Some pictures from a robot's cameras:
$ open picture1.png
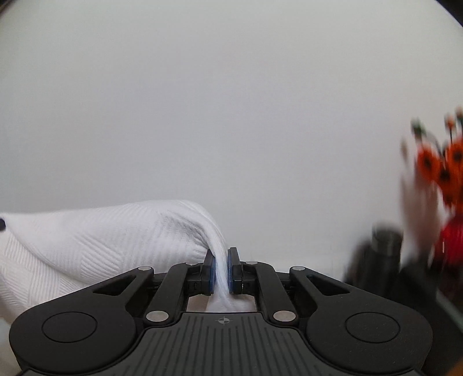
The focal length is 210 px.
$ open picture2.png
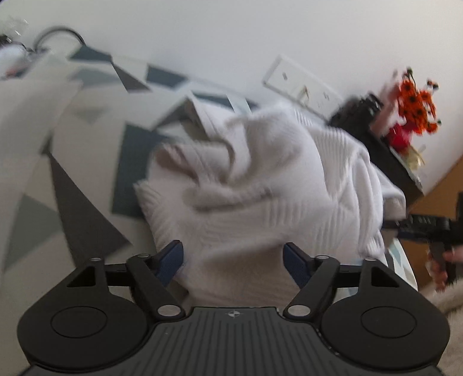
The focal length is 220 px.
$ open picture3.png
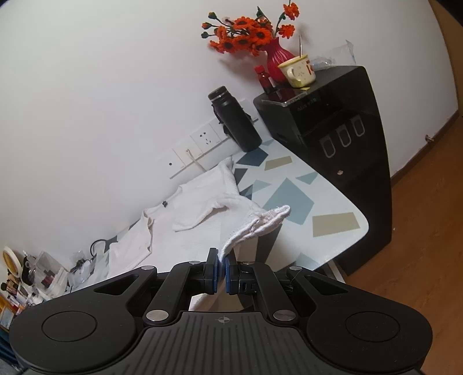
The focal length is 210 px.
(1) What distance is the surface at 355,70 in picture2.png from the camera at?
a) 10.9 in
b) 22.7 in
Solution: b)
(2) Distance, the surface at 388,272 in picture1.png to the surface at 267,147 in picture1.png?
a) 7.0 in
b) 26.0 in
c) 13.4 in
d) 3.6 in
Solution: c)
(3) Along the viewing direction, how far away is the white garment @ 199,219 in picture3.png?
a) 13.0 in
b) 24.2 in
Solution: b)
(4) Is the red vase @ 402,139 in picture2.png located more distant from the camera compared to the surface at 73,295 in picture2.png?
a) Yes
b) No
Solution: a)
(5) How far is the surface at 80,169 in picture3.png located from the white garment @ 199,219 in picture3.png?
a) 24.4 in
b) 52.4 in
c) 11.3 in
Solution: a)
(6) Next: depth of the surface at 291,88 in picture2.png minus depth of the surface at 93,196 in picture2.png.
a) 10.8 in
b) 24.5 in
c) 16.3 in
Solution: c)
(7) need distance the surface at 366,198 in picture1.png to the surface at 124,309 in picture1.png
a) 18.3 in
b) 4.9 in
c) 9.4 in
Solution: a)
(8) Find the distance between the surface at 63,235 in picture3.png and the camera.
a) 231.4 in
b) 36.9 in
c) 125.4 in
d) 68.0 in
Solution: b)
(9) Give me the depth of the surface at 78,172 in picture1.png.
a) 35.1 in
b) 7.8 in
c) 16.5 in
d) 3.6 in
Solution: c)
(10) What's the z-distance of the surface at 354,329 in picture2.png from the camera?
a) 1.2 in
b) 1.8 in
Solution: b)
